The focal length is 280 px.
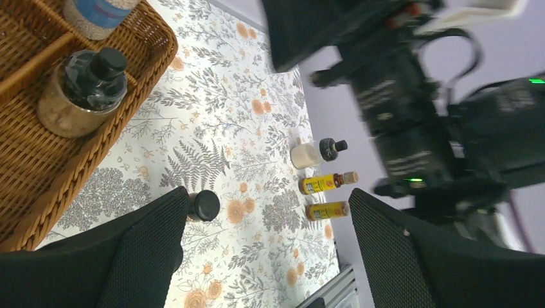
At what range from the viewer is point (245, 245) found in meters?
0.540

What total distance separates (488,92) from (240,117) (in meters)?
0.483

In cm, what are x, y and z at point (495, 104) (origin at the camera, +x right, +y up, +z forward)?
(14.5, 3.5, 17.9)

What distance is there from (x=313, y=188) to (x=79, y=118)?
1.756 ft

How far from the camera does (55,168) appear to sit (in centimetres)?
32.0

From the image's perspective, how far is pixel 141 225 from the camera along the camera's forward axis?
0.309ft

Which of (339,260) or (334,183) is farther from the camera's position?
(339,260)

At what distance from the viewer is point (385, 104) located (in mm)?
209

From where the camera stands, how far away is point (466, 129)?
7.41 inches

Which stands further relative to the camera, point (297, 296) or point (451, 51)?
point (451, 51)

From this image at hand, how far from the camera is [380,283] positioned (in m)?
0.108

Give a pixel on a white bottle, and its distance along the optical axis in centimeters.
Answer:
[315, 153], 69.1 centimeters

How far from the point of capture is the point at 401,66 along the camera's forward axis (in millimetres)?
200

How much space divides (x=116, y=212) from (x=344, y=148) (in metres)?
0.498

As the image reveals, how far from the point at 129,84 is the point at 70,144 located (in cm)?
10.5

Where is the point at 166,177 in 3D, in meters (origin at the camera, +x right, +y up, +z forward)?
(-0.172, -0.033, 0.439)

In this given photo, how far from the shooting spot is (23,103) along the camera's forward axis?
0.314 meters

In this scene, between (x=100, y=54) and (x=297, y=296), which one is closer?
(x=100, y=54)
